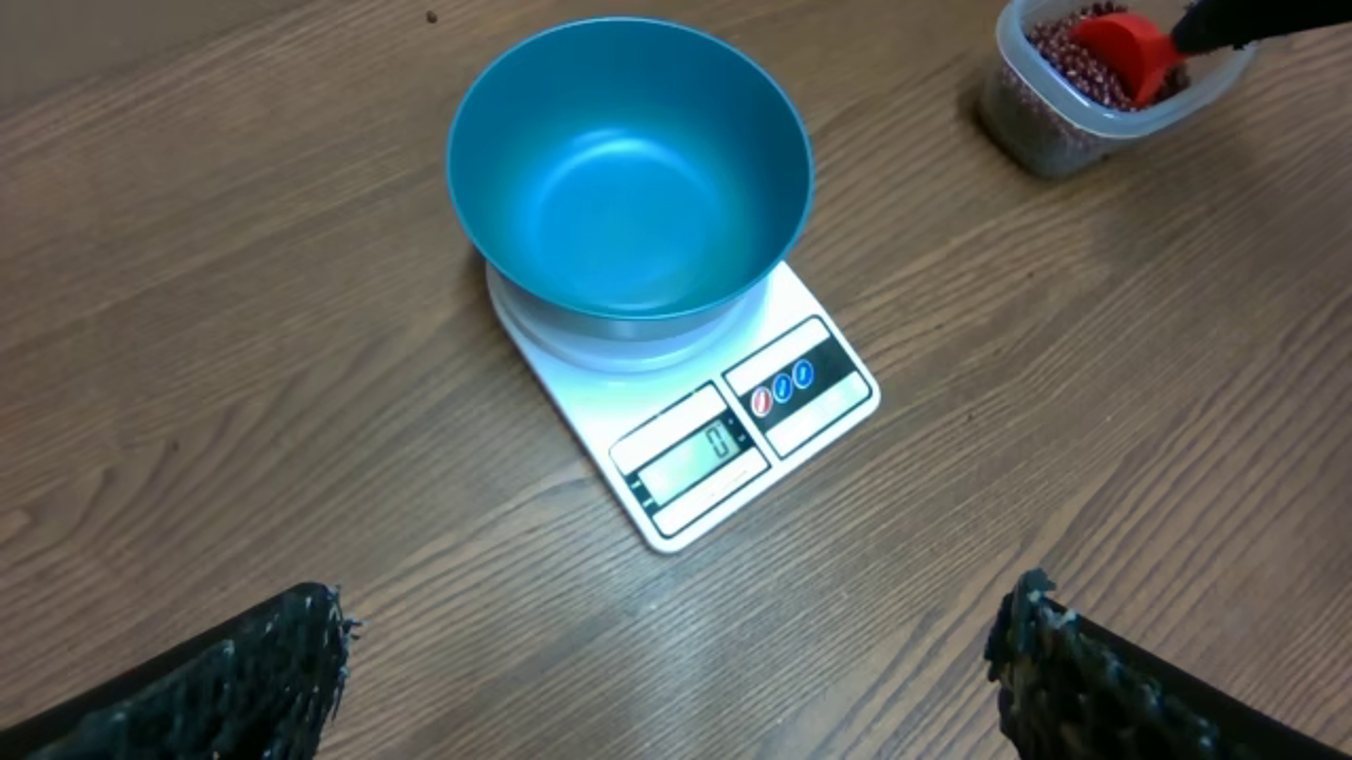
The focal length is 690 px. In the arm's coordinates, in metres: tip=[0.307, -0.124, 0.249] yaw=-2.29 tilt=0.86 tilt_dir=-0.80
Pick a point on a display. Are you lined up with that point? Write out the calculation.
Display: at (706, 450)
Spot straight below the gripper: (628, 654)
Gap right in the image ≈ 0.036 m
Gap up in the image ≈ 0.097 m
Image right, in the arm's axes = (cos(yaw), sin(yaw)) = (cos(-2.29), sin(-2.29)) = (-0.659, -0.752)
Image up, in the arm's axes = (-sin(yaw), cos(yaw)) = (0.752, -0.659)
Move = gap right × image right + gap up × image up = 0.036 × (-0.659, -0.752) + 0.097 × (0.752, -0.659) = (0.049, -0.091) m
Target = tip + move = (0.307, -0.124) + (0.049, -0.091) = (0.356, -0.215) m
Distance to move = √(0.049² + (-0.091)²) = 0.103 m
Lined up (within 0.02 m)? 0.103 ≥ 0.02, so no
